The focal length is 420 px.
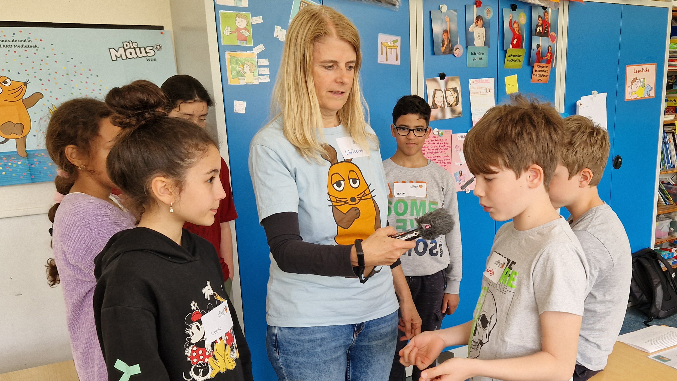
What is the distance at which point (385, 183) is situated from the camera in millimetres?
1305

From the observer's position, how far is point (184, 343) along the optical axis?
34.1 inches

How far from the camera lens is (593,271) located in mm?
1129

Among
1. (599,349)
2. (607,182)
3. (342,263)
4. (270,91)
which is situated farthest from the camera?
(607,182)

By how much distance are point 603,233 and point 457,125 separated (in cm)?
149

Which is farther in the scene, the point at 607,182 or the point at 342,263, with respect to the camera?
the point at 607,182

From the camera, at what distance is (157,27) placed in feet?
7.66

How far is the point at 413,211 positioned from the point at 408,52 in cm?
97

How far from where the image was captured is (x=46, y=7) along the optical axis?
6.91ft

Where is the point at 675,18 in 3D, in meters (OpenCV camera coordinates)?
(2.85, -1.45, 3.55)

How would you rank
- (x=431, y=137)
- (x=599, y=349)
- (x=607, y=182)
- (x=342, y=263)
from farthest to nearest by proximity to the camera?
(x=607, y=182), (x=431, y=137), (x=599, y=349), (x=342, y=263)

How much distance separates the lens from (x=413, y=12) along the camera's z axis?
7.60ft

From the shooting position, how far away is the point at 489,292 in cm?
106

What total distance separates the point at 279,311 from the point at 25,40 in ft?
6.44

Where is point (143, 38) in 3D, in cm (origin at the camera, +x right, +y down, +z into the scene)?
(-105, -81, 224)

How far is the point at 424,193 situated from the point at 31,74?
198 centimetres

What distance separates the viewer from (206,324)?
91cm

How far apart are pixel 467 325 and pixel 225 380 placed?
2.20ft

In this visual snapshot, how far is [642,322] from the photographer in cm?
307

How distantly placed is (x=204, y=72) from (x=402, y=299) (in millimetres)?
1378

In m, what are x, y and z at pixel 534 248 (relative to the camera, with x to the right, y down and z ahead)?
(0.44, 0.13, 0.95)

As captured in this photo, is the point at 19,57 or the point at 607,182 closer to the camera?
the point at 19,57

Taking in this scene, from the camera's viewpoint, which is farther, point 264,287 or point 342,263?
point 264,287
